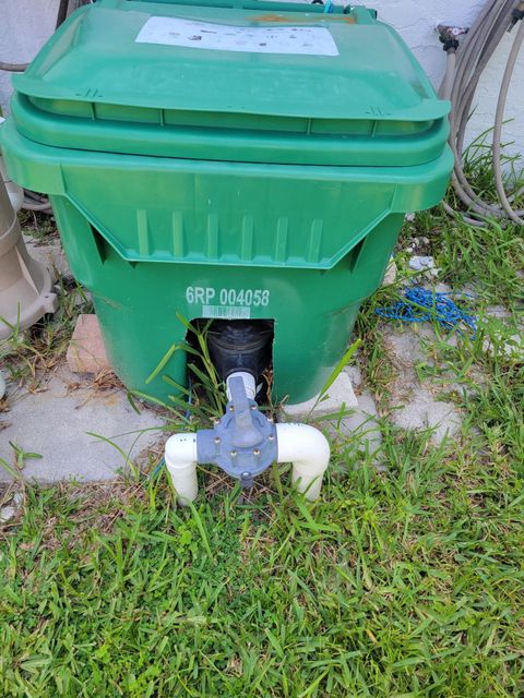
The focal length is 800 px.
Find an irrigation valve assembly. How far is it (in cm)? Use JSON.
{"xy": [248, 447], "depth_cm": 136.3}
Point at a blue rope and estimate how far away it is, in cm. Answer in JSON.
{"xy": [428, 309], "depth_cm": 193.4}
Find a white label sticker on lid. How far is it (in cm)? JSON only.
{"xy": [237, 36], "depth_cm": 138.6}
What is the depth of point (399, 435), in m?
1.719
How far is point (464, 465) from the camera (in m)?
1.664
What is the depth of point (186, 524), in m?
1.519
